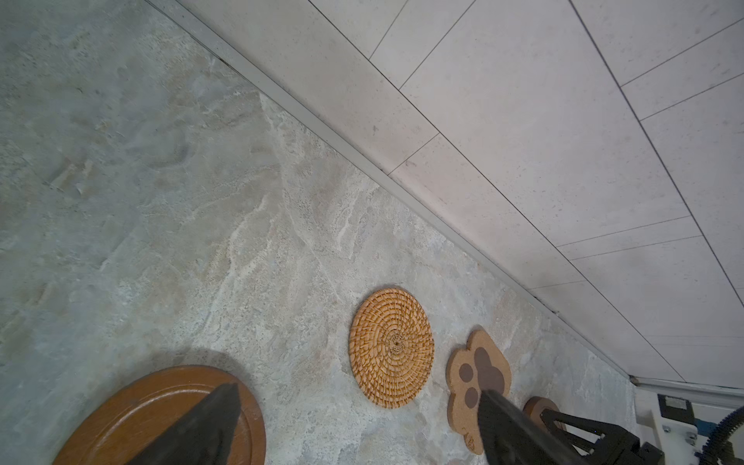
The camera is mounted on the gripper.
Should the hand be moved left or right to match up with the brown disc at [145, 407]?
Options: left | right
left
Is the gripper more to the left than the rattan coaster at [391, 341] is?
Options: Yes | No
Yes
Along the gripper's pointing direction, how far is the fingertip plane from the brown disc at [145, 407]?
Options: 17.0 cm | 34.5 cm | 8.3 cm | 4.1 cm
4.1 cm
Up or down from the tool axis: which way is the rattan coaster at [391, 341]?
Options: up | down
down
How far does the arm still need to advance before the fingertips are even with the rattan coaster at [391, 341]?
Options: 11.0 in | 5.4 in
5.4 in
